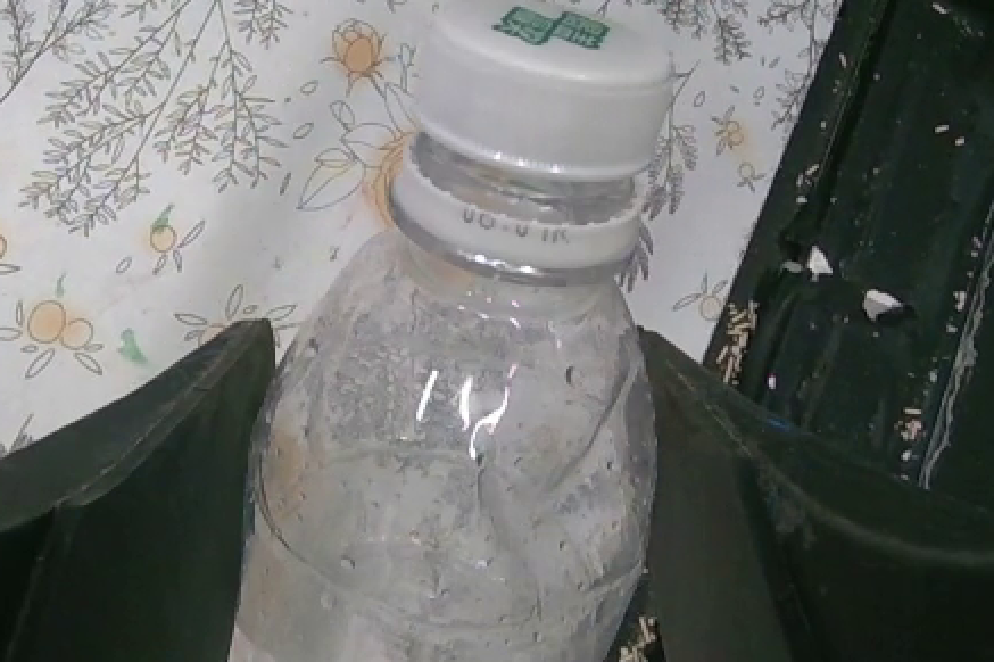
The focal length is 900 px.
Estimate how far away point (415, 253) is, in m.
0.107
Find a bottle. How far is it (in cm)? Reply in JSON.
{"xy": [453, 469], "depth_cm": 10.7}
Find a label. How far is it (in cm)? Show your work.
Pixel: (524, 26)
Endpoints: (497, 23), (605, 33)
Apparent span = √((605 − 497)² + (33 − 23)²) = 108 px
Physical span ≈ 1.3 cm
Depth = focal length × physical span ÷ apparent span = 900 × 1.3 ÷ 108 = 10.8 cm
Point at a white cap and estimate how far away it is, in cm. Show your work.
Pixel: (533, 85)
Endpoints: (419, 62), (664, 113)
Apparent span = √((664 − 419)² + (113 − 62)²) = 250 px
Physical span ≈ 2.8 cm
Depth = focal length × physical span ÷ apparent span = 900 × 2.8 ÷ 250 = 10.1 cm
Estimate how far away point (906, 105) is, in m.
0.339
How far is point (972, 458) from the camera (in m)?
0.310
